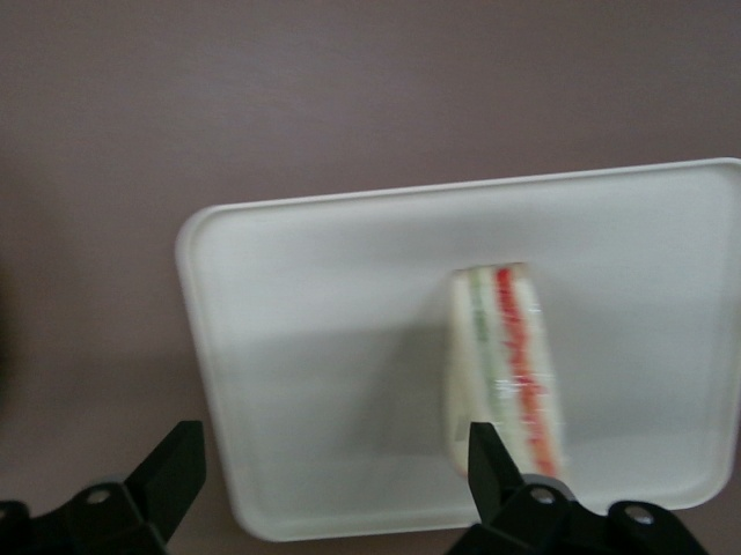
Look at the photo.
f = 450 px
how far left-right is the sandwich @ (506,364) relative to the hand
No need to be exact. 9 cm to the right.
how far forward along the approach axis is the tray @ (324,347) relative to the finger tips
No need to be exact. 15 cm.
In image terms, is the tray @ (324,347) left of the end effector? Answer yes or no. Yes.
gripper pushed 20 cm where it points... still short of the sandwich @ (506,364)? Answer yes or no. No.
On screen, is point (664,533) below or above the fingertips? Below.
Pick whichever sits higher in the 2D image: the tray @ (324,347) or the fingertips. The tray @ (324,347).
